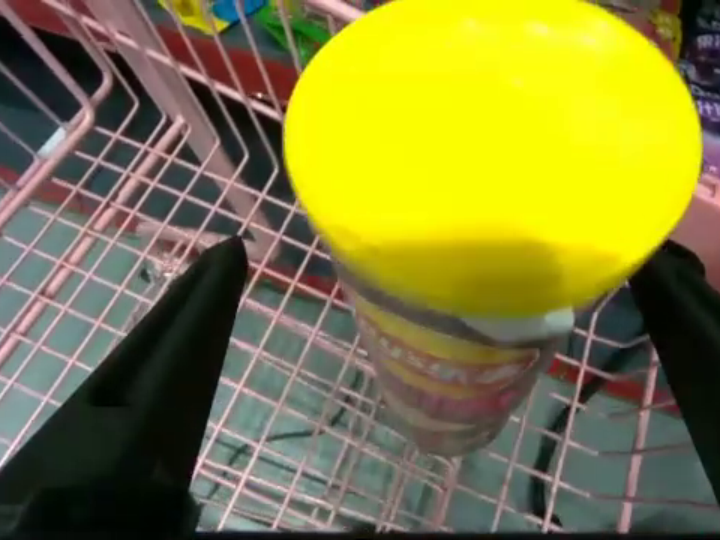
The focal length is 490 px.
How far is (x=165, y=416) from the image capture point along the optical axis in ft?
0.285

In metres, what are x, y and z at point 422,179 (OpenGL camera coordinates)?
(0.009, 0.013, -0.071)

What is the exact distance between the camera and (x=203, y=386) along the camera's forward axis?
0.102 meters

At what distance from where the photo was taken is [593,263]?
6.5 centimetres

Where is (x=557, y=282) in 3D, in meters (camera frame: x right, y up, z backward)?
(0.027, -0.002, -0.065)

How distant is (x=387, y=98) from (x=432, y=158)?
0.044 feet

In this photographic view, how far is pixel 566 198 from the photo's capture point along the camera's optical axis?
68 millimetres

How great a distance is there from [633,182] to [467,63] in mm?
32

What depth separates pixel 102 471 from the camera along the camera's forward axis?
7.2 centimetres

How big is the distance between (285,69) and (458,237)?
41.8 cm

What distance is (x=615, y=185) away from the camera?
0.068 m

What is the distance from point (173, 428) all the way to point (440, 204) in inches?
2.45

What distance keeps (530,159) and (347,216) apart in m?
0.028

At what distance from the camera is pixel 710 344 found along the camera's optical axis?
84 millimetres

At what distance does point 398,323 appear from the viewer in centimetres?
8.1

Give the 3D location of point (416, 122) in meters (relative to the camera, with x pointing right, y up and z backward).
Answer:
(0.009, 0.023, -0.075)

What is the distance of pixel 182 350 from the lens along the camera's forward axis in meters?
0.093
